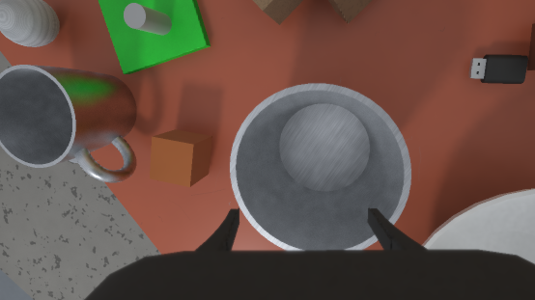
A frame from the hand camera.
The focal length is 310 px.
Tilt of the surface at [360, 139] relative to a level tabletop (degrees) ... 0
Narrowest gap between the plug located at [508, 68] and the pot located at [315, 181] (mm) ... 77
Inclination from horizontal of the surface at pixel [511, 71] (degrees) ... 0
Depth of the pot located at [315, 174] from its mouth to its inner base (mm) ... 71
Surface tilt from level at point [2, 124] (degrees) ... 89
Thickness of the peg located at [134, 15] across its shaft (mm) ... 18
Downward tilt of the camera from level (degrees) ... 71
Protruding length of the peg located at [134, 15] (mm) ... 35
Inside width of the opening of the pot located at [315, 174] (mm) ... 100
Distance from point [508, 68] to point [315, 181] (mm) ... 162
